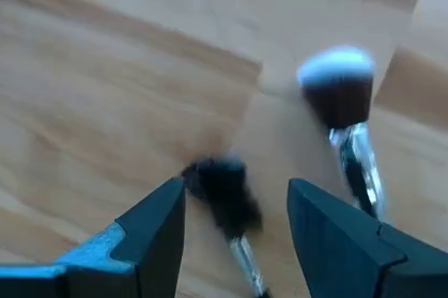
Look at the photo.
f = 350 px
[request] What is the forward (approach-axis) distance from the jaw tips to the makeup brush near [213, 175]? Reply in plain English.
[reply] 0.5 inches from the fingertips.
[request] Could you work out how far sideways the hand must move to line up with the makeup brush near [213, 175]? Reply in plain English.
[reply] 0.4 inches left, more or less.
